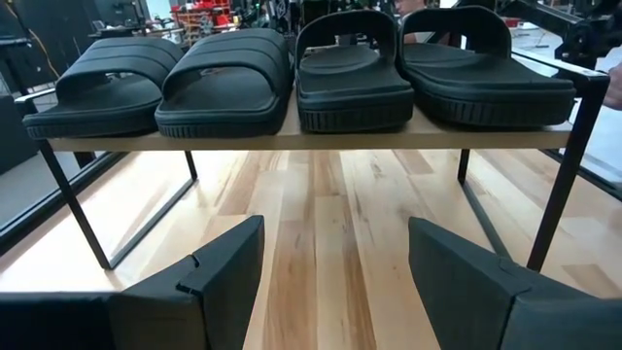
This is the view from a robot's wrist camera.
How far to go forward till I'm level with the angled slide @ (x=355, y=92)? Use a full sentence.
In the gripper's forward direction, the gap from the tips to the angled slide @ (x=355, y=92) measures 109 mm.

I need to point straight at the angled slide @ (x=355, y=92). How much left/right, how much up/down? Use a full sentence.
To point right at the angled slide @ (x=355, y=92), I need to shift 16 mm right and 38 mm up.

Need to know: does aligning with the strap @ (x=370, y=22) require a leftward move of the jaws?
no

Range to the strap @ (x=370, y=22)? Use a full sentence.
Measured from the camera, the strap @ (x=370, y=22) is 291 mm away.

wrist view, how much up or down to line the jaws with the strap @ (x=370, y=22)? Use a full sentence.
The TCP, moving up or down in the tool frame to center on the strap @ (x=370, y=22), needs to go 91 mm up.

